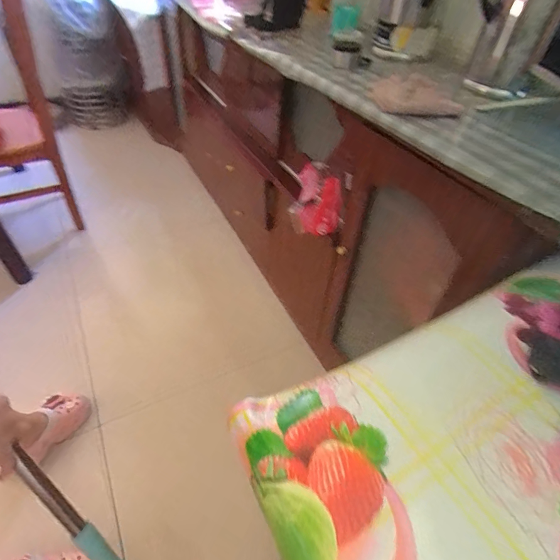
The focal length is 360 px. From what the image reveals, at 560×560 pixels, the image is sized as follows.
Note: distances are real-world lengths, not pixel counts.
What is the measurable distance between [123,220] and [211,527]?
1.659m

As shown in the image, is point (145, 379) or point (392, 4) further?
point (145, 379)

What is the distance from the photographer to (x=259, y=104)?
1195mm

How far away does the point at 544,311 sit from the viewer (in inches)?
15.64

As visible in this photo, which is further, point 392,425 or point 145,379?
point 145,379

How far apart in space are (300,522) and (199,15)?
1.286 meters

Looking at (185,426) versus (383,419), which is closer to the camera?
(383,419)

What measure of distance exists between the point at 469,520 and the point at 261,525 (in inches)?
40.32

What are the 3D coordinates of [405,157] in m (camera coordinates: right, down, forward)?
(0.210, -0.206, 0.603)

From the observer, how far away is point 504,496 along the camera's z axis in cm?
26.7

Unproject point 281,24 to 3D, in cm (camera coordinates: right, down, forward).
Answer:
(0.4, -69.7, 97.7)

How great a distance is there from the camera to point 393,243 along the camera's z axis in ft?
2.508

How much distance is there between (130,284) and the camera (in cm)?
202.6

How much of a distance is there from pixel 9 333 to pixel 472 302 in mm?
1347

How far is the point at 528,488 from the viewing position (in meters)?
0.270

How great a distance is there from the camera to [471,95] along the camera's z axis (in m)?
0.714

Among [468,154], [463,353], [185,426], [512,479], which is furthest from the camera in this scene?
[185,426]

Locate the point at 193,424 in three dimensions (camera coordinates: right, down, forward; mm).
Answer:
(-305, 505, 1257)

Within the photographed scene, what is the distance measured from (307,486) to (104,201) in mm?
2207

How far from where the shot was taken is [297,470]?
27.1cm

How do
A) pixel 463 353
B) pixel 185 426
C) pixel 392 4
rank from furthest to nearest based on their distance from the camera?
pixel 185 426 > pixel 392 4 > pixel 463 353

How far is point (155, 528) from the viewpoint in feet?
3.294

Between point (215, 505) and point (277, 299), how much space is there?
70.8cm
